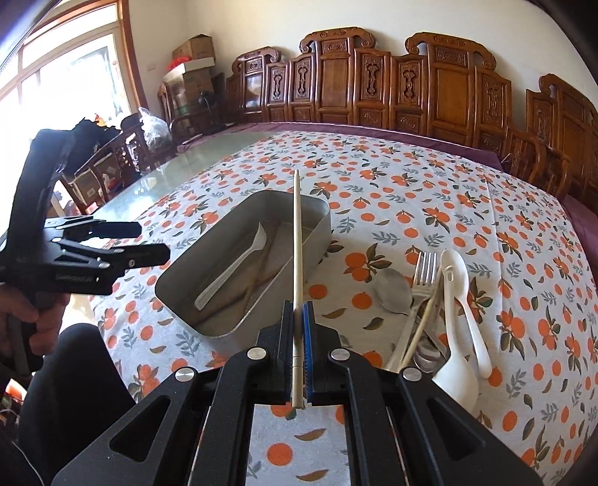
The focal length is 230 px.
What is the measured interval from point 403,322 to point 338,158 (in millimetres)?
431

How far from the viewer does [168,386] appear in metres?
0.057

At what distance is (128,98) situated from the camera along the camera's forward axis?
1394 millimetres

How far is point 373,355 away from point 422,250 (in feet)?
0.516

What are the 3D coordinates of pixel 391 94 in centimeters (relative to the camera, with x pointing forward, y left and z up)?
(98.7, -52.3, 88.0)

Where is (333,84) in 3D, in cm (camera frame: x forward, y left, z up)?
(114.3, -22.5, 104.6)

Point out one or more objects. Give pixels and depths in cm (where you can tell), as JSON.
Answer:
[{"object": "pale chopstick", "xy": [296, 239]}, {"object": "metal fork", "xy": [424, 276], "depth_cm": 23.6}]

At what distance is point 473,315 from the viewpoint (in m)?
0.191

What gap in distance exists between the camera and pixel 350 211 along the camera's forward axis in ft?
1.154

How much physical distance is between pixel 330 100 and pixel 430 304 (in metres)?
1.428

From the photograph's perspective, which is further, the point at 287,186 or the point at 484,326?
the point at 287,186

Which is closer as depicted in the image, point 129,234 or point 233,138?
point 129,234

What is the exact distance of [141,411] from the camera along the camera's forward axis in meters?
0.044

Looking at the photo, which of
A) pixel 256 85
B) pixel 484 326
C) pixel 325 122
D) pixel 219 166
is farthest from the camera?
pixel 256 85

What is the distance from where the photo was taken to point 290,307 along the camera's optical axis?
115 mm

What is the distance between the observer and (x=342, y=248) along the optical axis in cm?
29.3

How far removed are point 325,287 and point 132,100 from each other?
2.517 metres

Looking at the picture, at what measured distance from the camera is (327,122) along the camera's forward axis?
1307 mm
